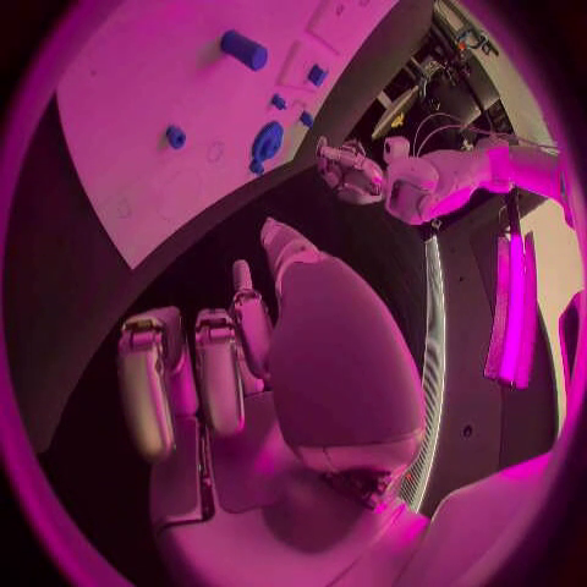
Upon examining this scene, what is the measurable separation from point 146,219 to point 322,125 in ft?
1.360

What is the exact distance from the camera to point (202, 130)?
0.123 m

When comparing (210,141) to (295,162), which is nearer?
(210,141)

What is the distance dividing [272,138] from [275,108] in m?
0.040

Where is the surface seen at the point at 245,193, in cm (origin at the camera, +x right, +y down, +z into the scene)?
(-9.5, -17.4, 32.7)

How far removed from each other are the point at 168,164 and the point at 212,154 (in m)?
0.061

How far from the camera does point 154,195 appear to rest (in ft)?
0.419

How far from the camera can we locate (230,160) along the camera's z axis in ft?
0.650

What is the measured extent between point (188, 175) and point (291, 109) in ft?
0.593

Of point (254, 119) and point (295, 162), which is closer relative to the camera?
point (254, 119)

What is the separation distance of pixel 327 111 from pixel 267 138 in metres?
0.205

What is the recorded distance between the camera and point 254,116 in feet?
0.540

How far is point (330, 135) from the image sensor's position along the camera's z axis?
1.401 ft

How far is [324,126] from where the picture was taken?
343 mm

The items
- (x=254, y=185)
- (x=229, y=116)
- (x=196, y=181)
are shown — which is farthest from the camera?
(x=254, y=185)

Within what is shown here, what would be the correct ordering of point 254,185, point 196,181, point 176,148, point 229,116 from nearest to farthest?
point 176,148 → point 229,116 → point 196,181 → point 254,185

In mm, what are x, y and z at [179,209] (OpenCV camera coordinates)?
(-146, -90, 181)

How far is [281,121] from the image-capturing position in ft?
0.696

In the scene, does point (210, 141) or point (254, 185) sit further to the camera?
point (254, 185)

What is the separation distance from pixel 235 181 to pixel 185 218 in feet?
0.330

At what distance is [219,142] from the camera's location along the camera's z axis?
156mm

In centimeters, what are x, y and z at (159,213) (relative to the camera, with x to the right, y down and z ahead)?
(-15.4, -7.7, 15.2)

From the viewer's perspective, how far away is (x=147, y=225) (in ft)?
0.475
